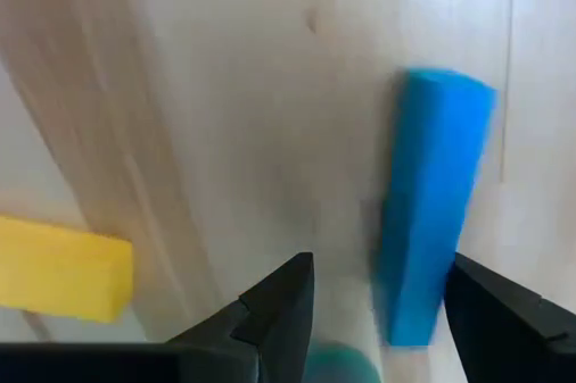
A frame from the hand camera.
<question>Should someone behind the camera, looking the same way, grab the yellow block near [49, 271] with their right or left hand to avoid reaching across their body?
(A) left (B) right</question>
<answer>(A)</answer>
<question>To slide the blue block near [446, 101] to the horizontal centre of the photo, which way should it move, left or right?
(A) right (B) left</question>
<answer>(B)</answer>
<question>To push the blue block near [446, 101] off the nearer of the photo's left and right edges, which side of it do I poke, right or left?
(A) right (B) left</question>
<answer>(B)</answer>
